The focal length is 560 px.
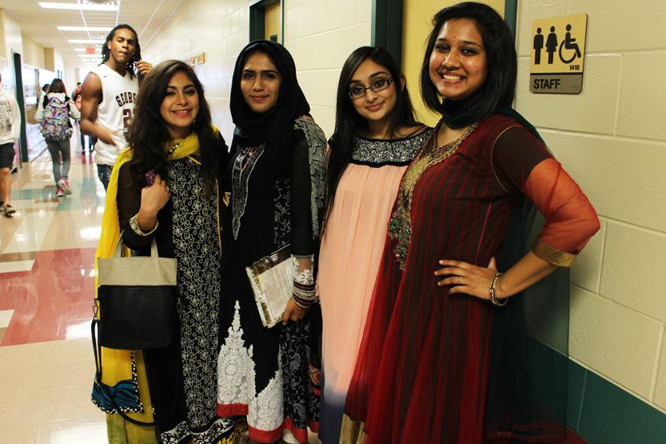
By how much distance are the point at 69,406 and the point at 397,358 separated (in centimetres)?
184

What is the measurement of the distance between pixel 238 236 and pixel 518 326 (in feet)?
3.41

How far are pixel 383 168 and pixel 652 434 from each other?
98 centimetres

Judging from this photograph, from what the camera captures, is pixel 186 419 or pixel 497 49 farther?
pixel 186 419

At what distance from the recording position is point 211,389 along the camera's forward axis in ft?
7.07

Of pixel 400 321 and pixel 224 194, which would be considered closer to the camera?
pixel 400 321

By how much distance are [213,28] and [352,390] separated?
249 inches

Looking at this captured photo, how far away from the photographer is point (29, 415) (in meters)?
2.52

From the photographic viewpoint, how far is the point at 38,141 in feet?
44.3

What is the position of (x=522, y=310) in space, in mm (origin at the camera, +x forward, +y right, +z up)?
(1395, 472, -221)

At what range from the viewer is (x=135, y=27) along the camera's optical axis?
486 inches

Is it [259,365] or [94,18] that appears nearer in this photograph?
[259,365]

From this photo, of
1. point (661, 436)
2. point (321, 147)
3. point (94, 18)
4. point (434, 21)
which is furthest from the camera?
point (94, 18)

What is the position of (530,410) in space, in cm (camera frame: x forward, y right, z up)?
(138, 49, -46)

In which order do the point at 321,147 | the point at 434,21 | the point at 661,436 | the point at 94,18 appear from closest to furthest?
the point at 661,436, the point at 434,21, the point at 321,147, the point at 94,18

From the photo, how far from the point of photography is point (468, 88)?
140 centimetres

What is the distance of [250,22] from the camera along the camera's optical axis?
5.25m

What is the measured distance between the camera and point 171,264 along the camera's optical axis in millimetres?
1958

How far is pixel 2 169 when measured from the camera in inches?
256

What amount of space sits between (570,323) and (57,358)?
8.87 ft

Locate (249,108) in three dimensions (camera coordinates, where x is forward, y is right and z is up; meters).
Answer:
(2.01, -0.31, 0.41)

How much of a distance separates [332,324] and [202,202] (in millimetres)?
655

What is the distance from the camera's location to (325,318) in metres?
1.91
